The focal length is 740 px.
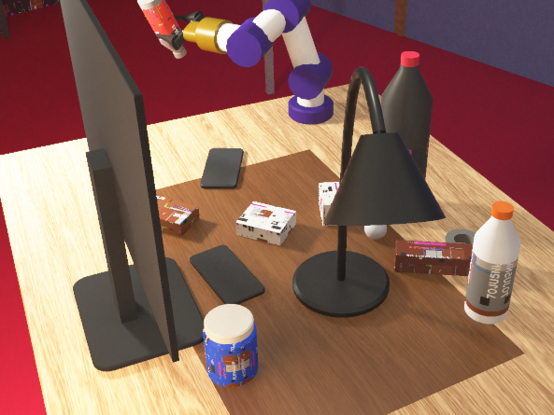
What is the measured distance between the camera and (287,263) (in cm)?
125.3

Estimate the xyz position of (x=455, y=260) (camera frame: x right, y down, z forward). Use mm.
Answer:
(291, 87, 1194)

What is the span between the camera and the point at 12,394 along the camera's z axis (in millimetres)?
1961

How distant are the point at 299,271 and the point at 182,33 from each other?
0.707 metres

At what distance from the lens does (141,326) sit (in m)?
1.123

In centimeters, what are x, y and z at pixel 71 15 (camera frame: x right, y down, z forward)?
(-28.6, -26.8, 103.4)

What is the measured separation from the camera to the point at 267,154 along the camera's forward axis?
5.121ft

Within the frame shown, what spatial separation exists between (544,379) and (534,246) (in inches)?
12.28

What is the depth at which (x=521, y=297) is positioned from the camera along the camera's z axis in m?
1.162

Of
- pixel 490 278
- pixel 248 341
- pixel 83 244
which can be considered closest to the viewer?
pixel 248 341

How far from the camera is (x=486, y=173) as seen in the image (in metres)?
2.788

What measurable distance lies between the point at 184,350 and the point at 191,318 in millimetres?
57

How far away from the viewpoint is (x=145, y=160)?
2.345ft

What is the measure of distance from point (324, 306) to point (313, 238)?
20.1cm

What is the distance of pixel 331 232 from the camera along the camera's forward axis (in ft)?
4.338

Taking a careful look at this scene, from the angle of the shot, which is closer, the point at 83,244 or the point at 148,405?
the point at 148,405

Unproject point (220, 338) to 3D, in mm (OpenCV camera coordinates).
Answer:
(-73, 173, 977)

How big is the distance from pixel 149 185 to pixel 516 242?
0.569 meters

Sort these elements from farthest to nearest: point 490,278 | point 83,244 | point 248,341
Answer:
point 83,244, point 490,278, point 248,341

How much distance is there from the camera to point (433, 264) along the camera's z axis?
1205mm

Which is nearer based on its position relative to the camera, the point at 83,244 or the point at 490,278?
the point at 490,278

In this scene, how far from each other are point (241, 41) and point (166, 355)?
70.9 centimetres
